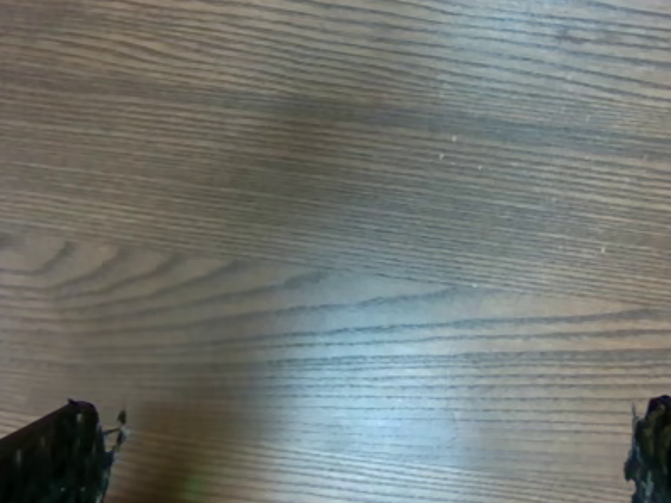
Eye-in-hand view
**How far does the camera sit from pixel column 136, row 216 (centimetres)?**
30.8

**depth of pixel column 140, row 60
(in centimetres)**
27.9

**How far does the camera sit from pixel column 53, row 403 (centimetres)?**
36.0

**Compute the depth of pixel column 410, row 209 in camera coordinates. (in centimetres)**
28.6

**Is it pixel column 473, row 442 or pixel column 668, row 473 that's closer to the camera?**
pixel column 668, row 473

